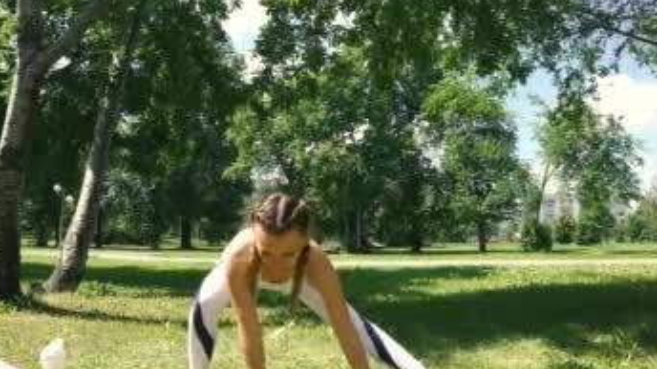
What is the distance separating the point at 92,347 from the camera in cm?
892

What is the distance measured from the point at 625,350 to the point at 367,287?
31.1ft

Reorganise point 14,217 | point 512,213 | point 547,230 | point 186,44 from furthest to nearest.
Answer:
1. point 512,213
2. point 547,230
3. point 186,44
4. point 14,217

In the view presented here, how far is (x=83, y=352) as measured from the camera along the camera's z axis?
8492 mm

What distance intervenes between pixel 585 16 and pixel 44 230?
58.7 metres

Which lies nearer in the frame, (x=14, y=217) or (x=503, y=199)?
(x=14, y=217)

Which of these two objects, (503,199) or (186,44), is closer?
(186,44)

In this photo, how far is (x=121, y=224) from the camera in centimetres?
6805

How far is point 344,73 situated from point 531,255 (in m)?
24.4

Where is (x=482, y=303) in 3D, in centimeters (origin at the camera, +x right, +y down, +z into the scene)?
(290, 222, 1277)

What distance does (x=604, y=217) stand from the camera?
69.3 meters

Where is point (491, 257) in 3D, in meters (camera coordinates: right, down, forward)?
(8.17, 3.61, 33.78)

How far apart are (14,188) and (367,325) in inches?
335

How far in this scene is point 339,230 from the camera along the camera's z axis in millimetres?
58243

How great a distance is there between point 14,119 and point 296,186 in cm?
4423

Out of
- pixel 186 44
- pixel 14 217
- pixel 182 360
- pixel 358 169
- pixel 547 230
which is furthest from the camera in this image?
pixel 358 169

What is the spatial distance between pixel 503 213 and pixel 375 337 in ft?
185

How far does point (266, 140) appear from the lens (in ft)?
177

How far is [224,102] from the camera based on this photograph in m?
18.2

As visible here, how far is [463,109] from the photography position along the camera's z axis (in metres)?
15.3

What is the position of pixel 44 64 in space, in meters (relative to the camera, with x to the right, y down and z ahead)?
(-4.92, -2.10, 11.92)

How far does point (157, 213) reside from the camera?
63.7m

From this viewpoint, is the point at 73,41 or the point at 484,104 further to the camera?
the point at 484,104
